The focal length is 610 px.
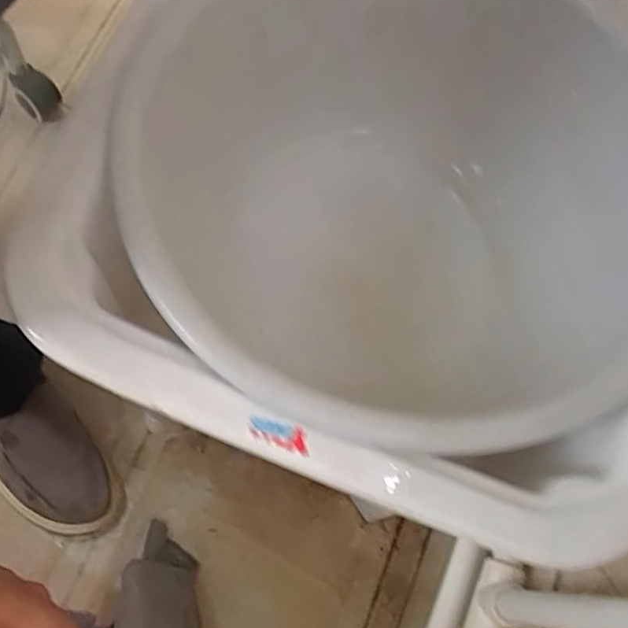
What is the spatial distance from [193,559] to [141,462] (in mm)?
121

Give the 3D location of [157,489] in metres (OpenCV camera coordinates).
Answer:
(-0.179, 0.198, 0.645)

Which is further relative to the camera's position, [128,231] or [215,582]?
[215,582]

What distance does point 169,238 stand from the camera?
0.338m

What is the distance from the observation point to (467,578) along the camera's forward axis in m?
0.457

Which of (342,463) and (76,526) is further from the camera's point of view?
(76,526)

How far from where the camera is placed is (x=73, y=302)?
12.58 inches

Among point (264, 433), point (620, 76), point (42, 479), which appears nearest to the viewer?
point (264, 433)

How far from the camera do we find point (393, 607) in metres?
0.634

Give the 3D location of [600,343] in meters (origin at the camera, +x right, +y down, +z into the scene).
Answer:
(0.187, 0.026, 0.447)

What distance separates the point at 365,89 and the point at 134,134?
8.94 inches

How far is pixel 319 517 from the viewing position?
2.178 feet

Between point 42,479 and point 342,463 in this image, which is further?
point 42,479

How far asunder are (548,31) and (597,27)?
0.097 ft

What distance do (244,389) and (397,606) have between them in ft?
1.454

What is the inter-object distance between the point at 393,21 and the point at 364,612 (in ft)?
1.797

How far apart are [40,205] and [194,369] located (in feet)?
0.421

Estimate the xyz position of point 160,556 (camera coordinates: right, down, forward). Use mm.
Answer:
(-161, 253, 589)

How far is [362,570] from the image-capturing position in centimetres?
64.8

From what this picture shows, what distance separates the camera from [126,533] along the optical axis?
2.039ft

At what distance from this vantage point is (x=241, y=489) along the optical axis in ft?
2.173

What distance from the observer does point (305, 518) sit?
26.04 inches

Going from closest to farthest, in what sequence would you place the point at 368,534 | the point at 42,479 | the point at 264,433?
1. the point at 264,433
2. the point at 42,479
3. the point at 368,534
